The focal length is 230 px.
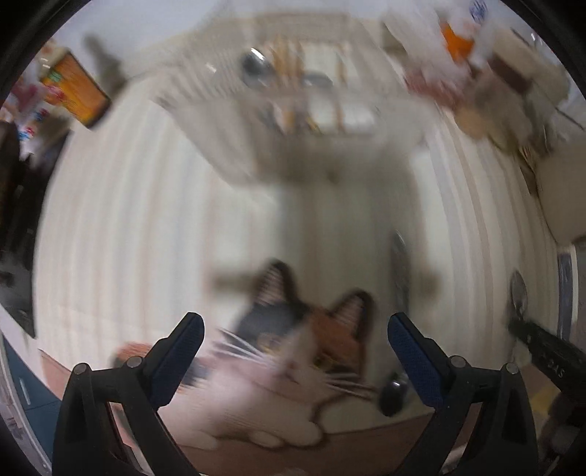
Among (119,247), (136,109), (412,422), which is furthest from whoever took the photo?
(136,109)

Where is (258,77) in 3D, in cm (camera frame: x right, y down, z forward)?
(-3.7, -17.7, 18.1)

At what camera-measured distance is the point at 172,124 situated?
0.660ft

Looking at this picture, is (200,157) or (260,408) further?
(200,157)

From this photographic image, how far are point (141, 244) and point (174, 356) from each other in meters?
0.150

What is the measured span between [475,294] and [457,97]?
0.798 ft

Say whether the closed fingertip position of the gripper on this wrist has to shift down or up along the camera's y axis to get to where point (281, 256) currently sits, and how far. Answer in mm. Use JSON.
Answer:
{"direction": "up", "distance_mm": 28}

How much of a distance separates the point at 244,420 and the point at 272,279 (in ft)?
0.413

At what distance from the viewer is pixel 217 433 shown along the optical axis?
0.460ft

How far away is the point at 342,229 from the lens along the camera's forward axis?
17.3cm

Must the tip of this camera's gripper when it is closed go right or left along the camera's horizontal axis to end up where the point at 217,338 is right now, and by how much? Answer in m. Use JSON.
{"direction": "left", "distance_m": 0.060}

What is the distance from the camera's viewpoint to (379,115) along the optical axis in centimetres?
19.5

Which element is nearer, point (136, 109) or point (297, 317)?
point (297, 317)

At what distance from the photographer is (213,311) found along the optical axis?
0.534 feet

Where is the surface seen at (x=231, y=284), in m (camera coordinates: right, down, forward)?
(-0.048, 0.028, 0.166)

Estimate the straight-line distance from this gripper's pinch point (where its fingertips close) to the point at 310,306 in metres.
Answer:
0.035

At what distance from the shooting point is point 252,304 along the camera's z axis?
16.3 cm

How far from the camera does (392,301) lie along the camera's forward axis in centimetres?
16.1

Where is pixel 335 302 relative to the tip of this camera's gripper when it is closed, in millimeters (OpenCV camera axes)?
(31, 5, 32)

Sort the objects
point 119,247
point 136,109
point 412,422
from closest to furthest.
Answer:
1. point 412,422
2. point 119,247
3. point 136,109

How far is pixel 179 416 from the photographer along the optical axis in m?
0.143

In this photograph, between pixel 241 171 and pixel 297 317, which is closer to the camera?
pixel 297 317

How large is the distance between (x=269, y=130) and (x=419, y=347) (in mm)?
206

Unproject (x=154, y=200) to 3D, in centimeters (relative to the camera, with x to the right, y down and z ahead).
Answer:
(-13.5, -4.7, 18.3)

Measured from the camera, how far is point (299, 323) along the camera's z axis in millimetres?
160

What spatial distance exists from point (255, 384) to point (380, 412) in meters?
0.108

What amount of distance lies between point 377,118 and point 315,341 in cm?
22.0
